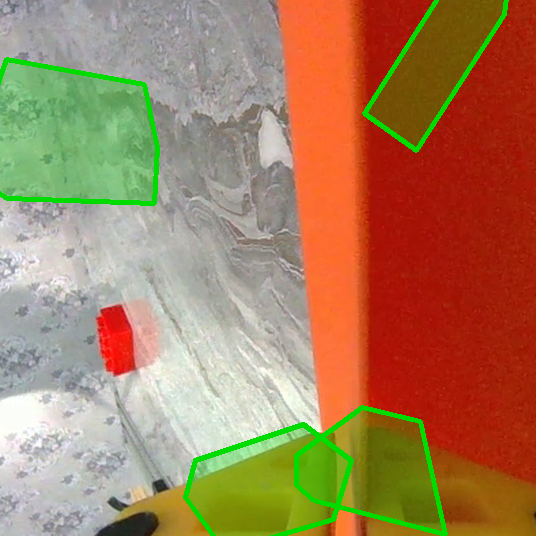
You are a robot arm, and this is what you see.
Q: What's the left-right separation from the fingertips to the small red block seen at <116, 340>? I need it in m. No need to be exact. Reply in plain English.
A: For the fingers to line up with the small red block seen at <116, 340>, the hand should shift 0.19 metres to the left.
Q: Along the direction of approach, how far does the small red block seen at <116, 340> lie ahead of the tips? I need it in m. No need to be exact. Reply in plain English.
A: Depth-wise, along the approach, the small red block seen at <116, 340> lies in front of the fingers by 0.31 metres.
